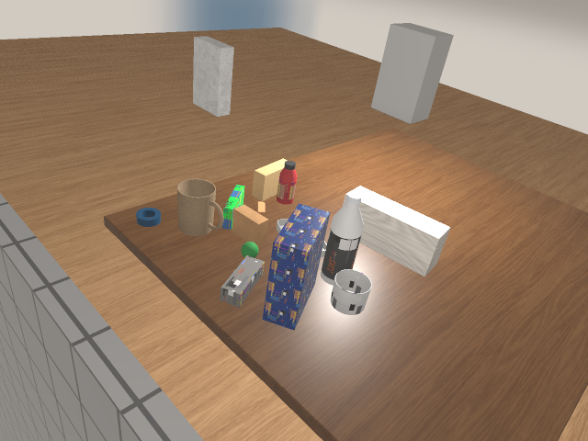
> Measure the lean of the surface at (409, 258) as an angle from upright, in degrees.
0
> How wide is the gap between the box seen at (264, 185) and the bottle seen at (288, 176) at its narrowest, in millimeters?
11
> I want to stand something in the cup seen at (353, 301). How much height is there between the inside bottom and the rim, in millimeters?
56
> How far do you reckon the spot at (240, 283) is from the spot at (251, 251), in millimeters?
117
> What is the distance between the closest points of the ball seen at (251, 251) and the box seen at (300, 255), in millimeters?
80
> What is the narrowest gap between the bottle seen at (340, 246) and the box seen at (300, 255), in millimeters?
26
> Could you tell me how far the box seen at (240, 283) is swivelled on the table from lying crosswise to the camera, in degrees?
70
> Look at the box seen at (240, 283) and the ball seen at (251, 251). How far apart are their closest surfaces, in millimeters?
19
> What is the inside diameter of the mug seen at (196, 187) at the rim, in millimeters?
83
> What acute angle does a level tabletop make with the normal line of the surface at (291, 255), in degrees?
0
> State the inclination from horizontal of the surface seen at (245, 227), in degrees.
90
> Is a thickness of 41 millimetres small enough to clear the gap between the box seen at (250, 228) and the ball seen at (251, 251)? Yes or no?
No.
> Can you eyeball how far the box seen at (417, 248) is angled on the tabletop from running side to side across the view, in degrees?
38
